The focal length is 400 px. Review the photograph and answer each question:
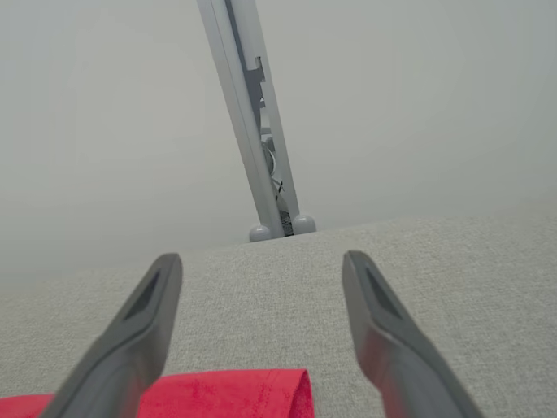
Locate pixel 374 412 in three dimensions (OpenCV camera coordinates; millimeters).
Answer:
(46, 99, 193)

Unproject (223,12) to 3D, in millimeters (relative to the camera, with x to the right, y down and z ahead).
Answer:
(-80, -279, 575)

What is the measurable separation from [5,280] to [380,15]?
2.665 feet

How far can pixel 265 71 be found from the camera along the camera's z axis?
0.606m

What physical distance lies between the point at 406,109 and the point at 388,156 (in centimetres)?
7.5

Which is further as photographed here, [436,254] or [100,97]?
[100,97]

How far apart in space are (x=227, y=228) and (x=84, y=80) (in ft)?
1.067

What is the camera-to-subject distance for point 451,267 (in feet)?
0.944

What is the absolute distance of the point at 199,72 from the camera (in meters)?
0.604

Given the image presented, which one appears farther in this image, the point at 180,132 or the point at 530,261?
the point at 180,132

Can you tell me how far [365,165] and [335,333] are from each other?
445 mm

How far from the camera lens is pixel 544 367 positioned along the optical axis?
0.199 metres

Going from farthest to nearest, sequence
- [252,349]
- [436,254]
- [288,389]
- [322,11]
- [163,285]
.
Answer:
[322,11]
[436,254]
[252,349]
[288,389]
[163,285]

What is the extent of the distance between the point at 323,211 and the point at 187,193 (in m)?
0.235

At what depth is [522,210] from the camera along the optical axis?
345mm

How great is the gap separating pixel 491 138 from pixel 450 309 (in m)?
0.462

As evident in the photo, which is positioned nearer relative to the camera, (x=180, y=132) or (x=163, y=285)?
(x=163, y=285)

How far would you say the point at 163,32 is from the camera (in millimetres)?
582

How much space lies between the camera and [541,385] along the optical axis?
19.1cm

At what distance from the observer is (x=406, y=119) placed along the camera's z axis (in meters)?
0.620

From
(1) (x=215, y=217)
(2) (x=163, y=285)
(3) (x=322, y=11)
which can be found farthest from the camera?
(1) (x=215, y=217)

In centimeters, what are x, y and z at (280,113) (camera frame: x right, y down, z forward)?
(0.0, -14.9, 63.0)

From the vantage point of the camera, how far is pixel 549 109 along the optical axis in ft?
1.966
